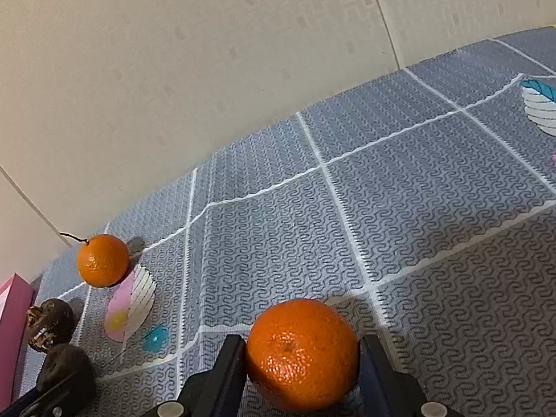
(1) What's the minimum gripper opening that fits around the orange near <300, 350>, in meters? Format: JSON
Solution: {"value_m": 0.036}
(2) The orange near <300, 350> is how far from the camera, in meters? Format: JSON
Solution: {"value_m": 0.102}
